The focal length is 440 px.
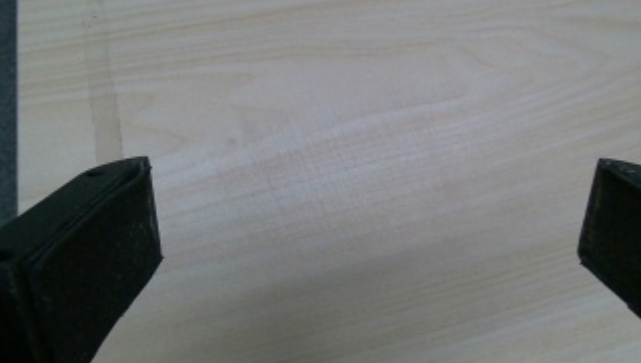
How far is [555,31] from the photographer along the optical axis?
0.198 metres

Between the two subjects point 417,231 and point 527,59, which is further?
point 527,59

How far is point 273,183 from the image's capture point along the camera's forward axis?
167mm

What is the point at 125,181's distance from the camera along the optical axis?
0.084 metres

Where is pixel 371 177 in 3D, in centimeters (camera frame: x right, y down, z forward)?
(2.0, -0.2, 16.9)

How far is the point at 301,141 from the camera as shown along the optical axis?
0.173 m

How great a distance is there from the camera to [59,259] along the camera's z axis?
66 mm

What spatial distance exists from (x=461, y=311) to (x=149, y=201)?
0.113m

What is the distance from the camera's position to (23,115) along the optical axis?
17.4 cm

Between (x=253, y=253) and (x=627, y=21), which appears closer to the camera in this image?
(x=253, y=253)

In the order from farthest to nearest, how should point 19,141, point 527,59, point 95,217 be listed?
1. point 527,59
2. point 19,141
3. point 95,217

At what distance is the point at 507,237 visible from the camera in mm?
162

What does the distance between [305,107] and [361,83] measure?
2.7cm

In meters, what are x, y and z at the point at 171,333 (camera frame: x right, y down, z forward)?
(-0.049, 0.050, 0.147)

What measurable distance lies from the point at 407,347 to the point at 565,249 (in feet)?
0.236

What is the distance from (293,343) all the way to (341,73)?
0.359 ft

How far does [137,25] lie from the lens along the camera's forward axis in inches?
7.50

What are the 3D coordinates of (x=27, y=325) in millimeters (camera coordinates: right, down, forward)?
(-40, 20, 61)

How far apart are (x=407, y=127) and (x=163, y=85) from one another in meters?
0.102

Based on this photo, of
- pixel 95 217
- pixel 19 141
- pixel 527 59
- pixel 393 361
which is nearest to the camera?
pixel 95 217

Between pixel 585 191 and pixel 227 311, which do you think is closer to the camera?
pixel 227 311

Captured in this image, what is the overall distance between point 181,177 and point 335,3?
0.346 ft

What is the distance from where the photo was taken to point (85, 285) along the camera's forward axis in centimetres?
7.2
